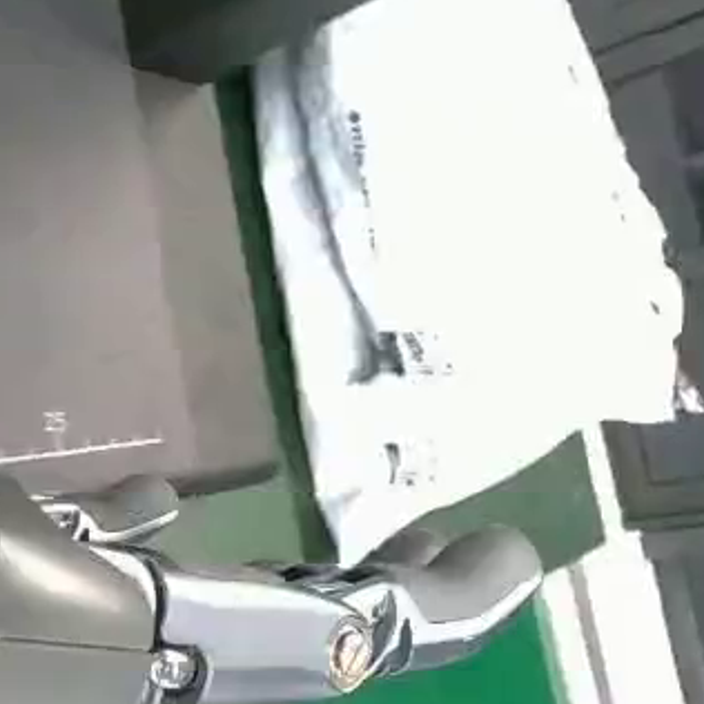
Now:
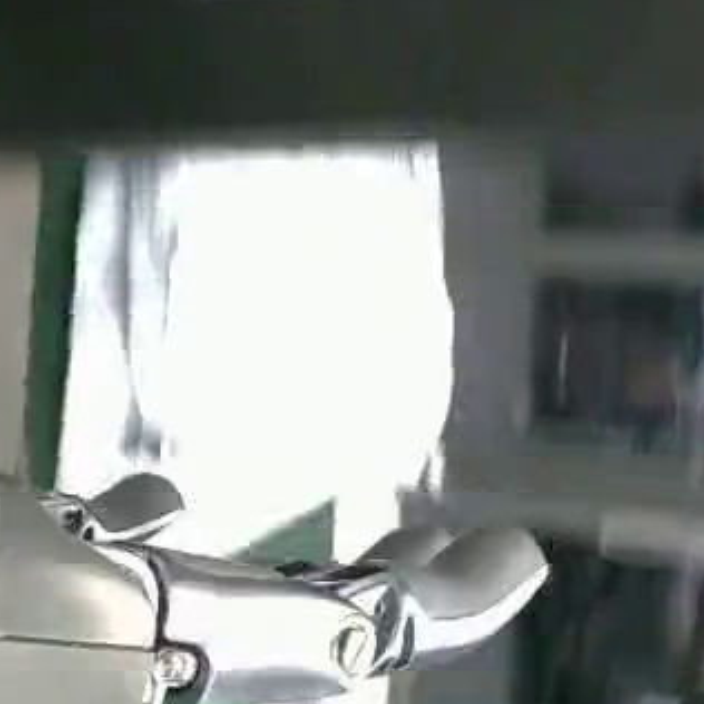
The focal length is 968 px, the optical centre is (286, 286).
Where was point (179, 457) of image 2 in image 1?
[421, 365]
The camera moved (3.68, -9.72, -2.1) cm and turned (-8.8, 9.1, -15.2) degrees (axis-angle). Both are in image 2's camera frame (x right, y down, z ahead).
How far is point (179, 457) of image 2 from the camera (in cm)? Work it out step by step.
Match in image 1: (421, 365)
Lens distortion: small
Corrected for the turn = (421, 365) rotated by (8.8, -9.1, 15.2) degrees = (262, 229)
Parallax in y = 229 − 457 = -228 px
Pixels from centre = 229 − 286 = -57 px
Depth = (focal length × move down − pixels from centre × move ahead) ÷ parallax = (968 × (-9.72) − (-57) × (-2.1)) ÷ (-228) = (-9408.96 − 119.7) ÷ (-228) = -9528.66 ÷ (-228) = 41.8 cm
